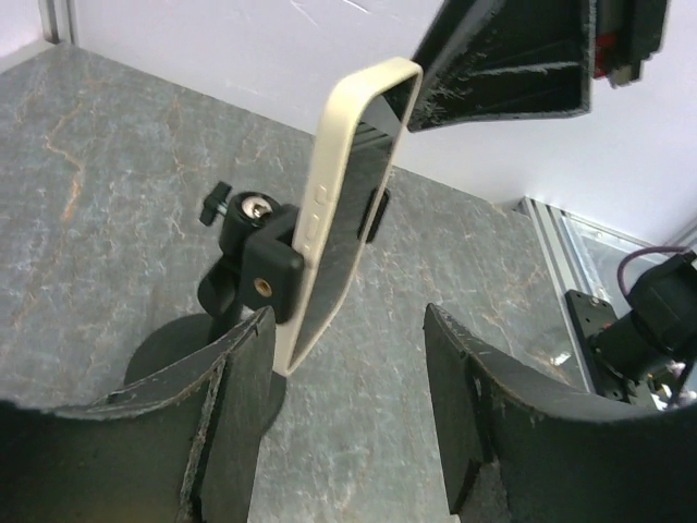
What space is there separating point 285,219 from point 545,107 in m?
0.123

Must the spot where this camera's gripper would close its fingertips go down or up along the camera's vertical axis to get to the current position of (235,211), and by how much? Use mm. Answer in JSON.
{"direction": "up", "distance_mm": 42}

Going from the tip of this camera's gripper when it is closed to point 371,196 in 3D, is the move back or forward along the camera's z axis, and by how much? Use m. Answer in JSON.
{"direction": "forward", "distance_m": 0.057}

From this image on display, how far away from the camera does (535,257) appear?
596 mm

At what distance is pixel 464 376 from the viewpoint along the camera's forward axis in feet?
0.308

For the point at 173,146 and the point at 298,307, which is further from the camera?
the point at 173,146

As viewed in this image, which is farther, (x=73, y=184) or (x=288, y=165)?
(x=288, y=165)

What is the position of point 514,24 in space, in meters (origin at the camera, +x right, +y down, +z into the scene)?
(0.064, -0.095, 0.168)

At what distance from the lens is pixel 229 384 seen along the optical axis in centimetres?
9.4

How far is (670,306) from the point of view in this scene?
397mm

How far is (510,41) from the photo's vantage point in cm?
17.3

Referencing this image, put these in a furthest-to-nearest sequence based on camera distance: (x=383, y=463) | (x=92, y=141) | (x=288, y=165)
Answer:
(x=288, y=165) → (x=92, y=141) → (x=383, y=463)

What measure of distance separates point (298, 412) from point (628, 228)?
68.5 cm

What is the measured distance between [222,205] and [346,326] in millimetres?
217

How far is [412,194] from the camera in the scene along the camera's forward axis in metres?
0.593

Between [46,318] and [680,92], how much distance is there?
771 millimetres

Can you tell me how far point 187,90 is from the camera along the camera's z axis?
57.4 cm

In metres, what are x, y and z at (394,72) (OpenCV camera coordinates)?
(0.014, -0.069, 0.153)

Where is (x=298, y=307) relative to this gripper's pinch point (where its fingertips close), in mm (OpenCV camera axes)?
(-22, 0, 30)

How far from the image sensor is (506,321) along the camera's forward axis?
1.580ft

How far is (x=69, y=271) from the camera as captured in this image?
0.338 meters

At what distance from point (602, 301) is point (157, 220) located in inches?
21.53

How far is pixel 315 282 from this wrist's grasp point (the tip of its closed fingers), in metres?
0.035

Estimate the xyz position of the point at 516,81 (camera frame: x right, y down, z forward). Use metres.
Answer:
(0.071, -0.080, 0.186)

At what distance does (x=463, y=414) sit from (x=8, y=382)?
12.09 inches

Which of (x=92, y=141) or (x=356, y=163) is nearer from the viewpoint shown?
(x=356, y=163)

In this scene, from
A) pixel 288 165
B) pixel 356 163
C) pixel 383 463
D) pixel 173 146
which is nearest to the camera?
pixel 356 163
